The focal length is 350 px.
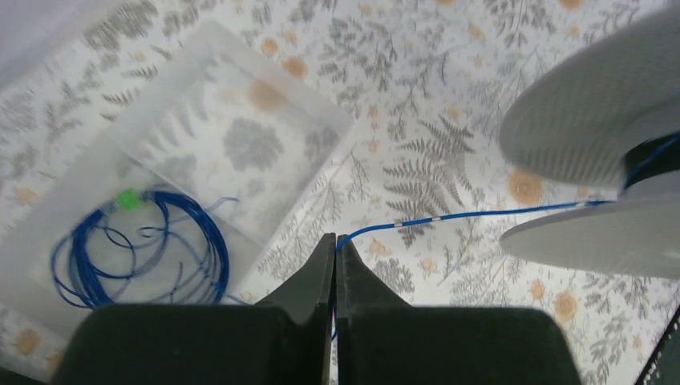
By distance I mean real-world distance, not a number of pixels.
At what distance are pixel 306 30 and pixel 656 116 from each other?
341 mm

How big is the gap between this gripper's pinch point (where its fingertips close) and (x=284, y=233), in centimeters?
21.5

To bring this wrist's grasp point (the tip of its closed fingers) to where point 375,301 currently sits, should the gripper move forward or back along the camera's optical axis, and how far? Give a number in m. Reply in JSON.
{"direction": "back", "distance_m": 0.071}

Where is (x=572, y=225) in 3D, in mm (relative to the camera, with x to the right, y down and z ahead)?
(96, 12, 141)

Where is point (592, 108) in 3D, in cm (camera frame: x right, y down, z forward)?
(11.5, -4.0, 15.7)

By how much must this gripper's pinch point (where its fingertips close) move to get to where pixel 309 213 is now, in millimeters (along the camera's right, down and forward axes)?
(-31, 0, 213)

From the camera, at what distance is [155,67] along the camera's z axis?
1.192 ft

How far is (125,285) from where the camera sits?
1.043 ft

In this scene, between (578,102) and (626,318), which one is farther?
(626,318)

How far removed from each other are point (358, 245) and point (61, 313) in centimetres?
28.3

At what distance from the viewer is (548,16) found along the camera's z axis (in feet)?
1.482

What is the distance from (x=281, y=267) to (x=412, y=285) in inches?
5.51

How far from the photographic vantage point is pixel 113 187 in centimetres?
32.9

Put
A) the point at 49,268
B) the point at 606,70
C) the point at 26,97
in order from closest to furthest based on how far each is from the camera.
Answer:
the point at 606,70 < the point at 49,268 < the point at 26,97

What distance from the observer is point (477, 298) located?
37.5 cm

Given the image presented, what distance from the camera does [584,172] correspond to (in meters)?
0.207

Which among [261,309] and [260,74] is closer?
[261,309]

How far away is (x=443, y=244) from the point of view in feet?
1.244

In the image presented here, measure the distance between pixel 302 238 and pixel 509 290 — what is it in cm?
23.7

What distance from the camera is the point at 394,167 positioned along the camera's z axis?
1.263 feet

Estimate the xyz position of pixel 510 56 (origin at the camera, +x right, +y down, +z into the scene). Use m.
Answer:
(0.213, -0.177, 0.432)

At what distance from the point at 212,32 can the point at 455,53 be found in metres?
0.287

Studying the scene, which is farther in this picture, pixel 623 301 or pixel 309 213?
pixel 623 301

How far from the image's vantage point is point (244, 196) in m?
0.355

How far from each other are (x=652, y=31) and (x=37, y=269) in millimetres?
445

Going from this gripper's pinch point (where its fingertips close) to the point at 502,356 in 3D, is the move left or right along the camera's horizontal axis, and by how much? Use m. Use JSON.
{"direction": "right", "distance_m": 0.017}

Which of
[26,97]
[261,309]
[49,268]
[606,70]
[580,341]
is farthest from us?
[580,341]
